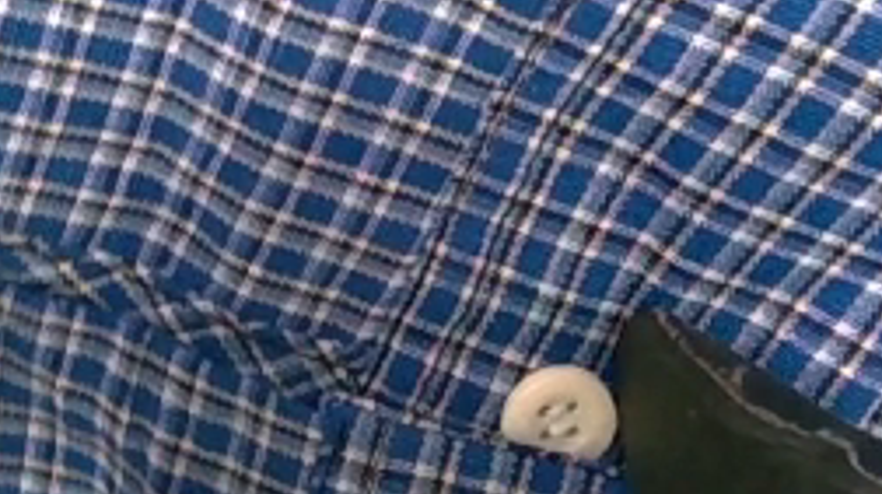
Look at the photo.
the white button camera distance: 0.143 m.
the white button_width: 0.012 m.
